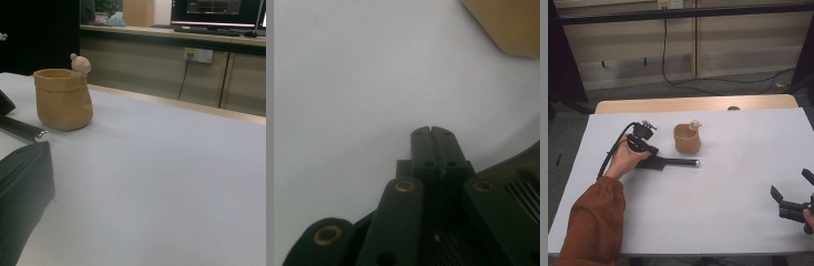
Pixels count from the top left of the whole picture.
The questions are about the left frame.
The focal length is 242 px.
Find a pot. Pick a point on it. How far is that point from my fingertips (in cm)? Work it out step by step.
Where the fingertips would meet: pixel (167, 146), depth ~ 11.2 cm
Pot: pixel (63, 100), depth ~ 33.7 cm
Forward = object depth - fingertip depth = 33.7 - 11.2 = 22.5 cm
Right of the fingertips ~ -12.7 cm
Down from the fingertips ~ -5.2 cm
Distance = sqrt(forward**2 + right**2 + down**2) = sqrt(22.5**2 + (-12.7)**2 + (-5.2)**2) = 26.4 cm
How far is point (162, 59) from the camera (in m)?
1.537
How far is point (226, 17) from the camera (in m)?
1.620
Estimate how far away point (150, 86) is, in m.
1.647
